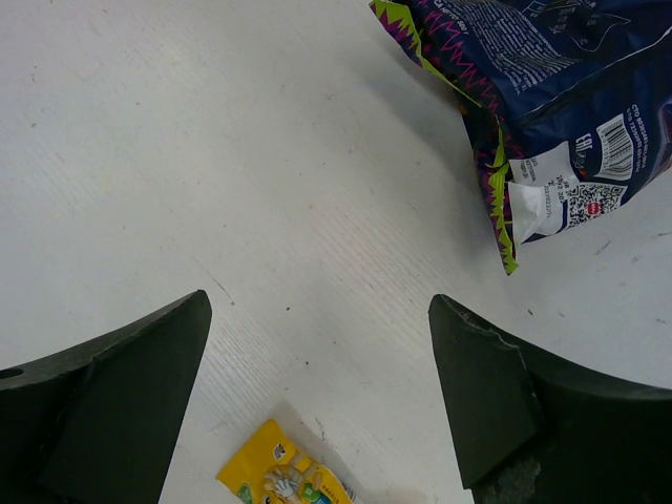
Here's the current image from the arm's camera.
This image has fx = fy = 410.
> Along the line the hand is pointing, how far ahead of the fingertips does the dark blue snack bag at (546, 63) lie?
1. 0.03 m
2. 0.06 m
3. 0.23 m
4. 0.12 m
4
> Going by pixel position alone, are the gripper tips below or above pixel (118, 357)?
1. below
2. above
2
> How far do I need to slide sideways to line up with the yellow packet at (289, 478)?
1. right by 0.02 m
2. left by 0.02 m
2
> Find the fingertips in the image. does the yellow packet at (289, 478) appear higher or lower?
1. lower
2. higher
1
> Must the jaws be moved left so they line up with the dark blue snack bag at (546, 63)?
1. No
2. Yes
1
